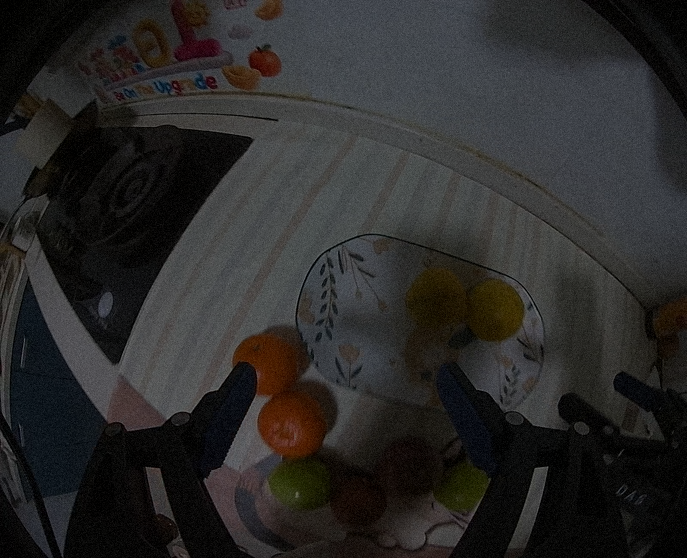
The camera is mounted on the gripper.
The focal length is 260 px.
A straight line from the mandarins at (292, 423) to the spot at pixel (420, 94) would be 38.7 centimeters long.
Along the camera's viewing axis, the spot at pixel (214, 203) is 32.0 centimeters out.
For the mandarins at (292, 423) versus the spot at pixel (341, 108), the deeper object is the spot at pixel (341, 108).
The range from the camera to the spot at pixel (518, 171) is 28.2 centimeters.
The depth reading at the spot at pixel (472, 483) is 18.1 centimeters.
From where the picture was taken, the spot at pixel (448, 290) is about 22.1 centimeters away.
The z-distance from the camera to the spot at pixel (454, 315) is 22.4 centimeters.
